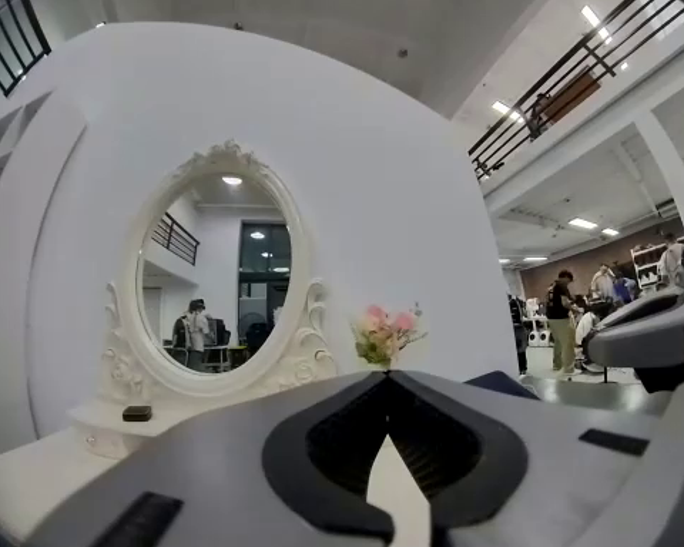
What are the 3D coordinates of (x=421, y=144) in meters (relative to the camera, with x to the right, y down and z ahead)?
(0.351, -0.608, 0.856)

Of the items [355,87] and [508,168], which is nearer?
[355,87]

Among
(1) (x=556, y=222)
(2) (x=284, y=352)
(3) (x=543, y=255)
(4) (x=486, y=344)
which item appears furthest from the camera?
(3) (x=543, y=255)

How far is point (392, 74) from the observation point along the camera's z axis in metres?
3.076

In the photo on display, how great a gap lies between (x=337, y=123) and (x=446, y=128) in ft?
2.139

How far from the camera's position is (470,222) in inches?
31.41

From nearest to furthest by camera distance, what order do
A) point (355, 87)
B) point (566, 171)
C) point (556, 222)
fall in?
point (355, 87) < point (566, 171) < point (556, 222)

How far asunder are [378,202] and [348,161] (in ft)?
0.655

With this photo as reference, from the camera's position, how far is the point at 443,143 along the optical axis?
35.66 inches

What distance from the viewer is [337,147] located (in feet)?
2.451

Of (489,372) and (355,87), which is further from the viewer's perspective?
(355,87)

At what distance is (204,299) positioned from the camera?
1.886 ft

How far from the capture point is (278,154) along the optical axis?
27.11 inches

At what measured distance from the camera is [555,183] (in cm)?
188.8

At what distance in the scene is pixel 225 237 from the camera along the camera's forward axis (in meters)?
0.627

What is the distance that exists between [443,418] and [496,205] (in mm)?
3957

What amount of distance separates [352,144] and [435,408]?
35.23 inches

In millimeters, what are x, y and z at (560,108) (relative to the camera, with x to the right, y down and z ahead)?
(2926, -2328, 1526)

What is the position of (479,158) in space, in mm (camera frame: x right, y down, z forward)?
(2740, -2378, 3463)

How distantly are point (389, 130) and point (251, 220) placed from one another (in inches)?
27.84

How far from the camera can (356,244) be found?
26.18 inches

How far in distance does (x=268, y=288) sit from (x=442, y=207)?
2.310 ft

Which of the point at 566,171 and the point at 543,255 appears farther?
the point at 543,255
